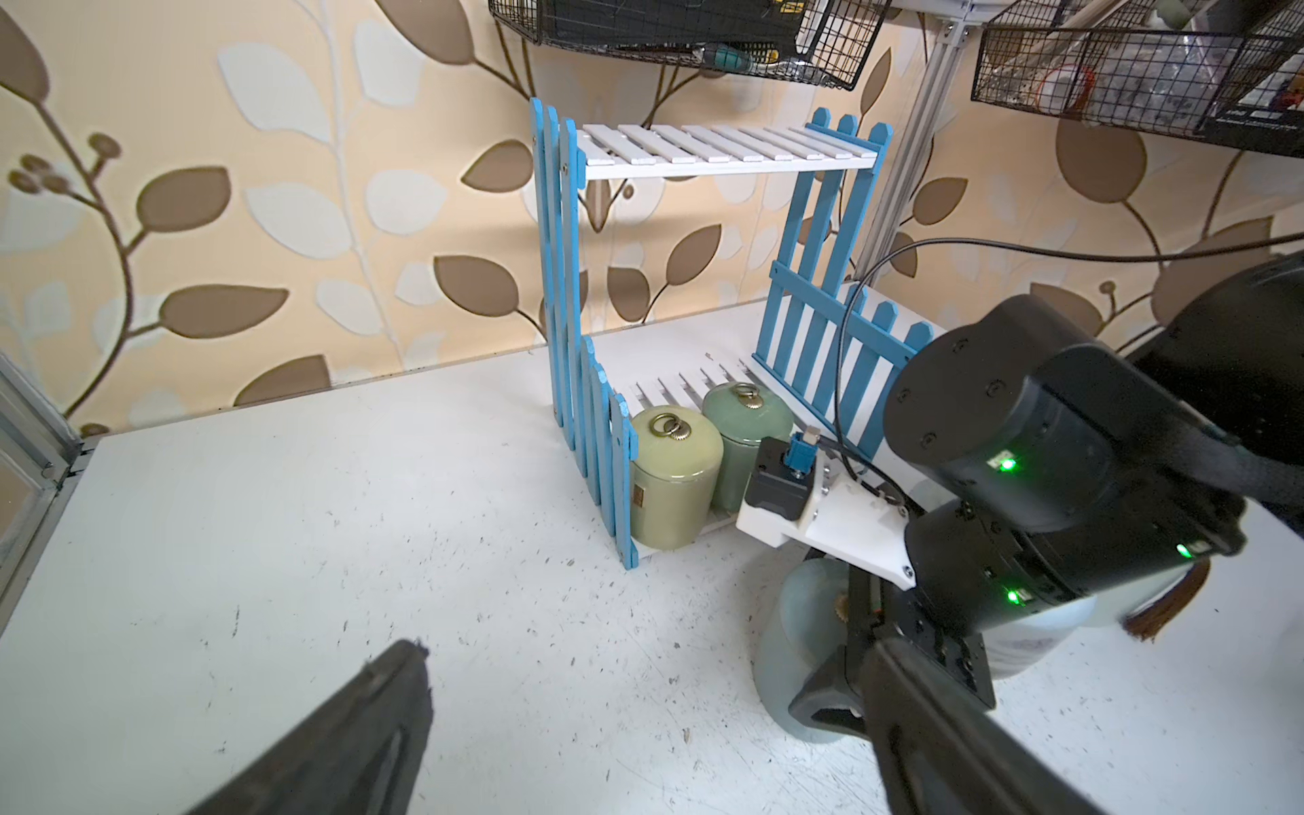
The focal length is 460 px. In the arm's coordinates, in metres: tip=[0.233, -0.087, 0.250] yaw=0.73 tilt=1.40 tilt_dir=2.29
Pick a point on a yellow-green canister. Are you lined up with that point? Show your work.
Yellow-green canister: at (674, 486)
Going straight down, the gripper lands: below the picture
Error right in the picture ≈ 0.029 m
Error up in the picture ≈ 0.190 m
Picture right, in the arm's axes = (cos(yaw), sin(yaw)) = (cos(0.73), sin(0.73)) = (0.745, 0.667)
Picture up, in the arm's axes = (-sin(yaw), cos(yaw)) = (-0.667, 0.745)
Move = error right × picture right + error up × picture up = 0.029 × (0.745, 0.667) + 0.190 × (-0.667, 0.745) = (-0.105, 0.161) m
New position = tip + move = (0.233, -0.087) + (-0.105, 0.161) = (0.128, 0.074) m
Distance to move = √((-0.105)² + 0.161²) = 0.192 m
Lined up (within 0.02 m)? 0.192 ≥ 0.02, so no
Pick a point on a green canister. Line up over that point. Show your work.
Green canister: at (744, 430)
Going straight down, the gripper lands: below the picture
Error right in the picture ≈ 0.089 m
Error up in the picture ≈ 0.243 m
Picture right, in the arm's axes = (cos(yaw), sin(yaw)) = (cos(0.73), sin(0.73)) = (0.745, 0.667)
Picture up, in the arm's axes = (-sin(yaw), cos(yaw)) = (-0.667, 0.745)
Move = error right × picture right + error up × picture up = 0.089 × (0.745, 0.667) + 0.243 × (-0.667, 0.745) = (-0.096, 0.240) m
New position = tip + move = (0.233, -0.087) + (-0.096, 0.240) = (0.137, 0.153) m
Distance to move = √((-0.096)² + 0.240²) = 0.258 m
Lined up before the move (within 0.02 m)? 0.258 ≥ 0.02, so no
